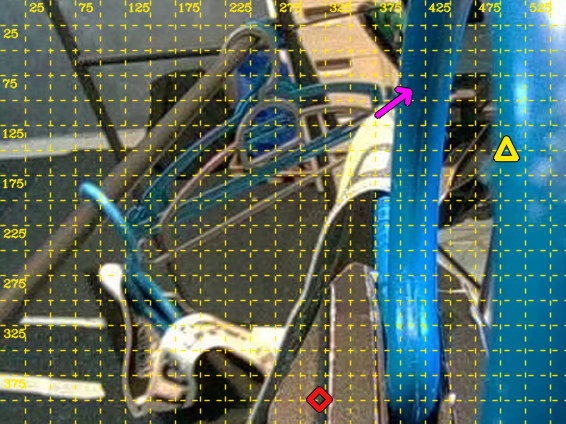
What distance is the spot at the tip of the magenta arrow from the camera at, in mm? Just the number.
79
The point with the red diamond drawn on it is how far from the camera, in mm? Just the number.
72
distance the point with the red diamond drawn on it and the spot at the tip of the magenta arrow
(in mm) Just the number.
40
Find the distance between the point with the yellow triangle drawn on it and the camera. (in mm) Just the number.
56
